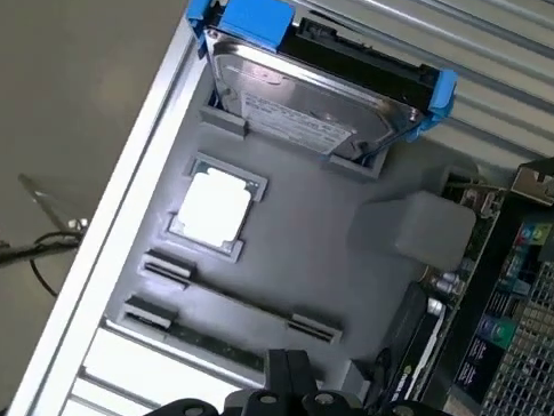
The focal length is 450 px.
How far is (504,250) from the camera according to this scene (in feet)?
1.095

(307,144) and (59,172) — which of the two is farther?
(59,172)

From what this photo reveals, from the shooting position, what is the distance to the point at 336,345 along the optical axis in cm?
32.5

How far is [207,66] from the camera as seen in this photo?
33.0 centimetres

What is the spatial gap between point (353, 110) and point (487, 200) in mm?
104

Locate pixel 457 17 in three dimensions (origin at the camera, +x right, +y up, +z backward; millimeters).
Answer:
(140, 148, -352)

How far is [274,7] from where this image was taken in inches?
6.99

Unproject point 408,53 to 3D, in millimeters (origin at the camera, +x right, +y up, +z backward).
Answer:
(100, 119, -346)

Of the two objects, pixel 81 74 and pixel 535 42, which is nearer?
pixel 535 42

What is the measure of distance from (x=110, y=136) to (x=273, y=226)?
95.8 cm

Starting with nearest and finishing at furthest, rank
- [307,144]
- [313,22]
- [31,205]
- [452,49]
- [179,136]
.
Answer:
[313,22] → [307,144] → [179,136] → [452,49] → [31,205]

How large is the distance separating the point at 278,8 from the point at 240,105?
0.297 ft

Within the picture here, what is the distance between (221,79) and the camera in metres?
0.229

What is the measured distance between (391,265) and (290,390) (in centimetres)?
22.3

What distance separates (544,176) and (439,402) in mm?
188

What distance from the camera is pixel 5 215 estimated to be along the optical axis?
1.140m

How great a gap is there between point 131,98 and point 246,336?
988mm

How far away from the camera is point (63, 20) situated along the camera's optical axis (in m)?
1.167

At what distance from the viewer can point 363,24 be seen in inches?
13.59

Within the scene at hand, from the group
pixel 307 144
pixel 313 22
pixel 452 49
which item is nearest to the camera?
pixel 313 22

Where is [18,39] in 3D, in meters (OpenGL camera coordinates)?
(-0.700, 0.457, -1.160)

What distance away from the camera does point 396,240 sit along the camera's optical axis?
0.642 feet

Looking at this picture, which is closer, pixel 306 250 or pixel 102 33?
pixel 306 250
